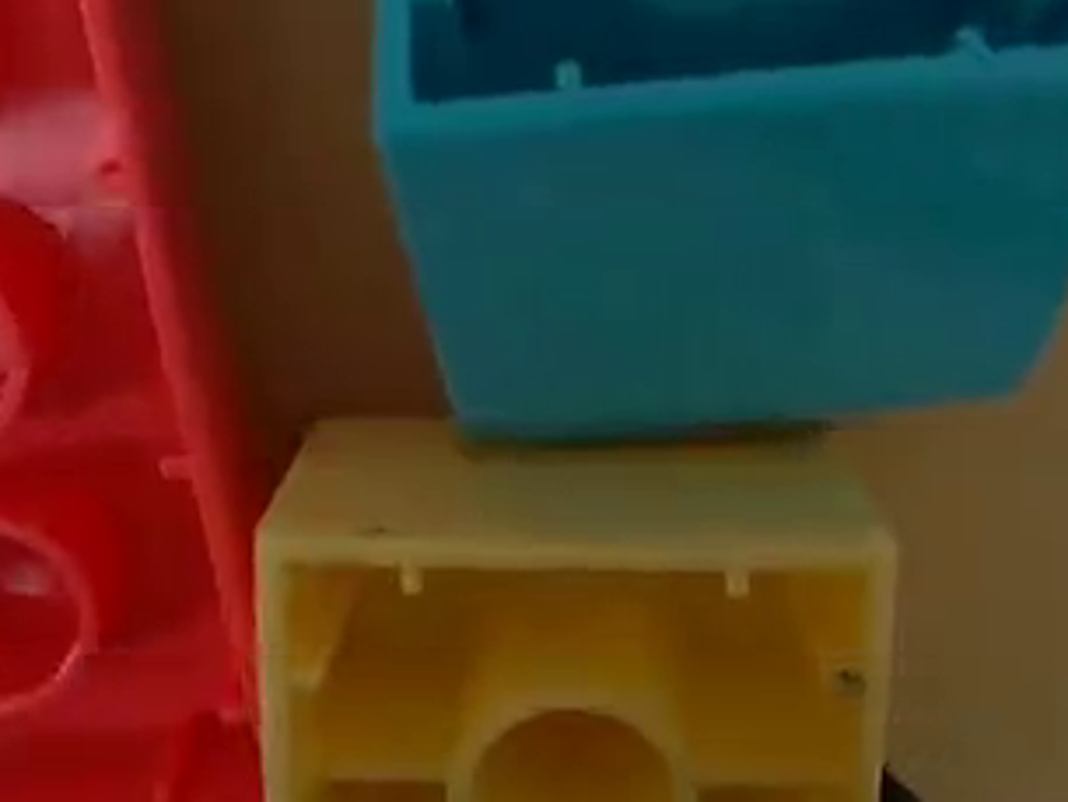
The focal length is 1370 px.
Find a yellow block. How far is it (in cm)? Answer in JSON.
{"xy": [576, 502], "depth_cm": 7.6}
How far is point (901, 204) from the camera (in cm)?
6.2
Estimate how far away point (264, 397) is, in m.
0.092
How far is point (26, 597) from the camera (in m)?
0.093
